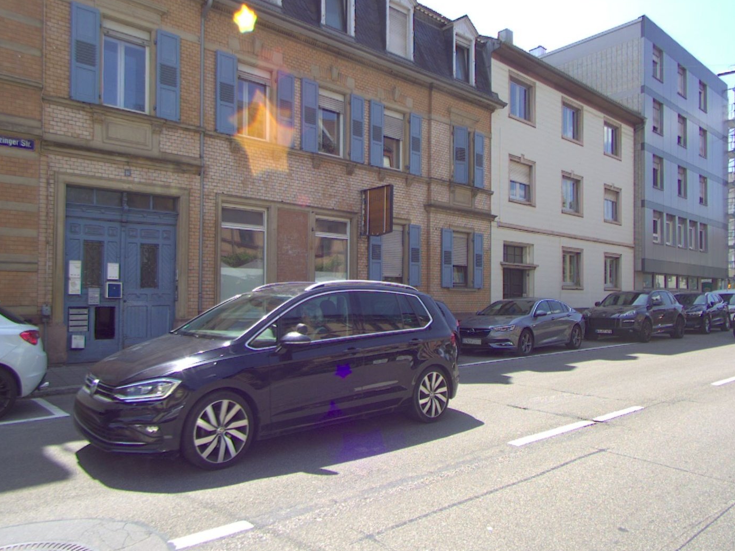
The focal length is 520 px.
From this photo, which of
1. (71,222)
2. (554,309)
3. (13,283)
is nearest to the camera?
(13,283)

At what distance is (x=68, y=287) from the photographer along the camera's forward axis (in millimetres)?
9680

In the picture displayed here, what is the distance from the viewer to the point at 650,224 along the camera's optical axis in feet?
94.4

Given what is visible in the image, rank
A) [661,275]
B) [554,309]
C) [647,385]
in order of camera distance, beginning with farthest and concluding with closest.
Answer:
1. [661,275]
2. [554,309]
3. [647,385]

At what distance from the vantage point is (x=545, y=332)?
14.2 m

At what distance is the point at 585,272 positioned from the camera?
78.7 feet

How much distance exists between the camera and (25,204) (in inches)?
357

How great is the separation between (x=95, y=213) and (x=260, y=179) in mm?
3966

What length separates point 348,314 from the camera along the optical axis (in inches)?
238

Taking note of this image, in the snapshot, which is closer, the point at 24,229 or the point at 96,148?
the point at 24,229

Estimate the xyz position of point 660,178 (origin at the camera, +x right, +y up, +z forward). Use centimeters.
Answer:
(1533, 490, 2894)

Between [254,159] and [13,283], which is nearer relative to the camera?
[13,283]

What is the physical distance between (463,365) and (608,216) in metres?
21.9

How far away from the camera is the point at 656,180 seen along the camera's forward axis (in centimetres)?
2908

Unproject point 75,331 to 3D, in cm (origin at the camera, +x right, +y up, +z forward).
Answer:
(-575, -106, 975)

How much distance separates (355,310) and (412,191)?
36.4ft

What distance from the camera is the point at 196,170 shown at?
37.2 ft

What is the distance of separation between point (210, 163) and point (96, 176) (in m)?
2.61

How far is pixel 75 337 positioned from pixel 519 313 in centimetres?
1023

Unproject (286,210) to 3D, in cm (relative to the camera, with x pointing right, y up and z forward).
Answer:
(-210, 161, 1321)

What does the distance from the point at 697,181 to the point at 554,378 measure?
3087cm

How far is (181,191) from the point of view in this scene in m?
11.1
